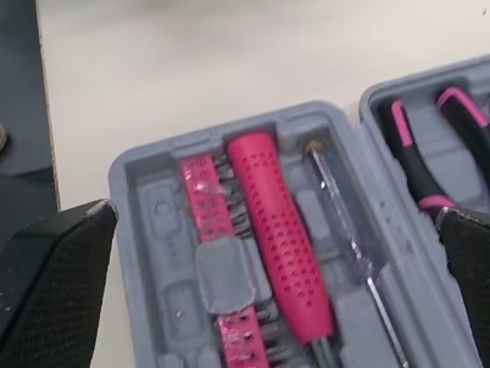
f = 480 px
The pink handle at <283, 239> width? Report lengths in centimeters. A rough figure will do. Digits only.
2
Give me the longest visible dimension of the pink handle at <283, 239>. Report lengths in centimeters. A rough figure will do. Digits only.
10
